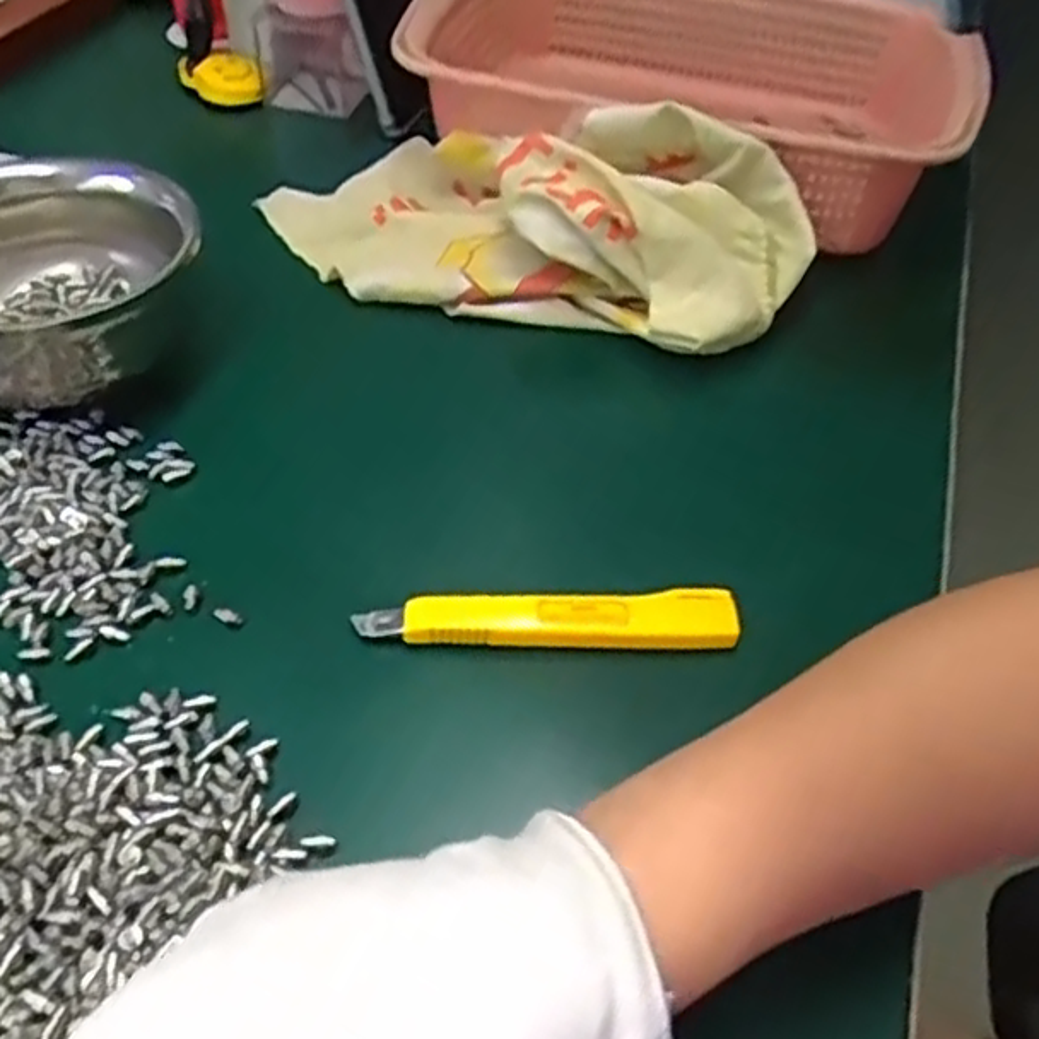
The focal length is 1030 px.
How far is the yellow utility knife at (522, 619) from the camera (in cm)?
35.5
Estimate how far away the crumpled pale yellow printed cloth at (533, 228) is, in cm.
49.1
